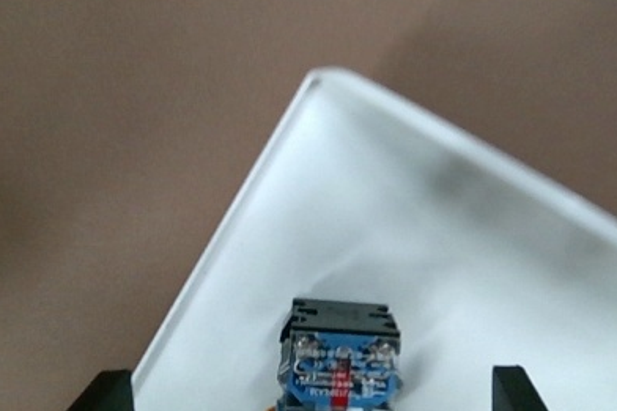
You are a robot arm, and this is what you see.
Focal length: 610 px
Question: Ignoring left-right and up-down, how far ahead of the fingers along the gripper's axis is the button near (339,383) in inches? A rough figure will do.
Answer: Approximately 2 inches

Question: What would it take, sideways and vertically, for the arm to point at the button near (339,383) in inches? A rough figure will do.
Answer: Right by 0 inches, down by 1 inch

